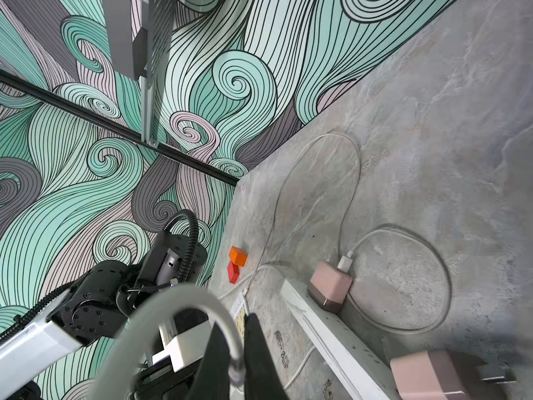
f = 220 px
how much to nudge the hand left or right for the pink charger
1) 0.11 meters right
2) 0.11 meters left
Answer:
1) 0.11 meters right
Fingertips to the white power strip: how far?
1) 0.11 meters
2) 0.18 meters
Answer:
2) 0.18 meters
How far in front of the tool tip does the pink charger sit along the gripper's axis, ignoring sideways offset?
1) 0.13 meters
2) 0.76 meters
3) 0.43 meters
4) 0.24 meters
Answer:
1) 0.13 meters
